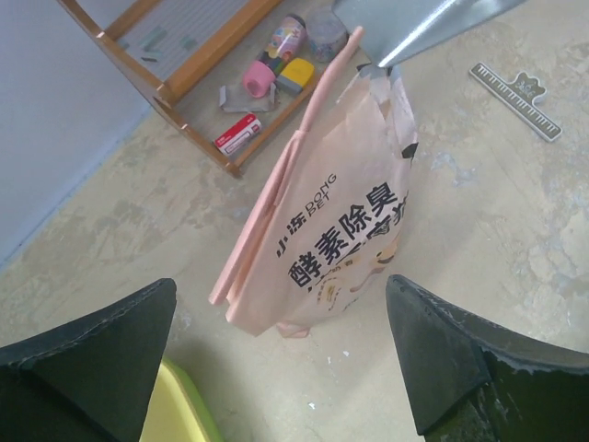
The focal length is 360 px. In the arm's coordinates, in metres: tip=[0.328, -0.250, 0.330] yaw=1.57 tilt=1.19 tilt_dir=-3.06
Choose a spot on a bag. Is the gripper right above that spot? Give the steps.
Bag: pixel (340, 212)
Where the gripper would land: (337, 331)
Offset right in the image ≈ 0.022 m
Offset up in the image ≈ 0.070 m
Image right, in the arm's axes = (cos(yaw), sin(yaw)) = (cos(1.57), sin(1.57)) = (0.001, 1.000)
Image up, in the arm's axes = (-sin(yaw), cos(yaw)) = (-1.000, 0.001)
Move = offset right × image right + offset up × image up = 0.022 × (0.001, 1.000) + 0.070 × (-1.000, 0.001) = (-0.070, 0.022) m
Target = tip + move = (0.328, -0.250) + (-0.070, 0.022) = (0.258, -0.228) m
Distance to move = √((-0.070)² + 0.022²) = 0.073 m
Lined up (within 0.02 m)? 0.073 ≥ 0.02, so no
